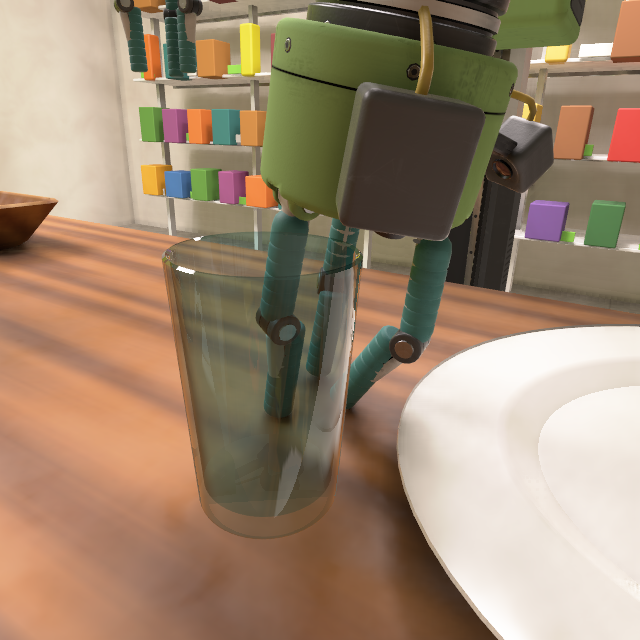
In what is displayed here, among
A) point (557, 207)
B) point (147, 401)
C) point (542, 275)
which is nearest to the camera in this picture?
point (147, 401)

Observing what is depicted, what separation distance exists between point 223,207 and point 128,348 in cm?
426.3

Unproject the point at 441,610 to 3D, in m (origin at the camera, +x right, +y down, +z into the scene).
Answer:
(0.034, 0.082, 0.137)

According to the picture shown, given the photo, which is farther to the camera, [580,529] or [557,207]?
[557,207]

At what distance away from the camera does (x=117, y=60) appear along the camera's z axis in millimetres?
4500

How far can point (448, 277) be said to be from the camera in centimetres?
85.6

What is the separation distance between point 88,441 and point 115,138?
5.132 m

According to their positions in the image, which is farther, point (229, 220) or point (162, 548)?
point (229, 220)

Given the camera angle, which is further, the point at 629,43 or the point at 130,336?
the point at 629,43

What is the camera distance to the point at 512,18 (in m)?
0.542

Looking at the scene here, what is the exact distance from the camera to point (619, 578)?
0.440ft

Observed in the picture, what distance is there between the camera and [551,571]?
5.15 inches

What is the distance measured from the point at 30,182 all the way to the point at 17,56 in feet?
3.093

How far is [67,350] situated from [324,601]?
0.224 metres

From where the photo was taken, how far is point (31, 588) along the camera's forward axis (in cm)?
14.1

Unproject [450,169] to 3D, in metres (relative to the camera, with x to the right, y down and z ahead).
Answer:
(0.034, -0.039, 0.128)

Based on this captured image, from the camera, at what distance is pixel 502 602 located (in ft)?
0.396

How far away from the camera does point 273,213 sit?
4.107m

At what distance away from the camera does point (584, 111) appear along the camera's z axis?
7.431ft

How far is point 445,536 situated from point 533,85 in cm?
332.3

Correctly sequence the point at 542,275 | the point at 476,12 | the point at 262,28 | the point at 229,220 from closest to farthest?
the point at 476,12
the point at 542,275
the point at 262,28
the point at 229,220

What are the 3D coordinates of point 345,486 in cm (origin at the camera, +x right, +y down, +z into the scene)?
(1.0, 6.3, 18.5)

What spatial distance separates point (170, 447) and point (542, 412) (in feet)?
0.545
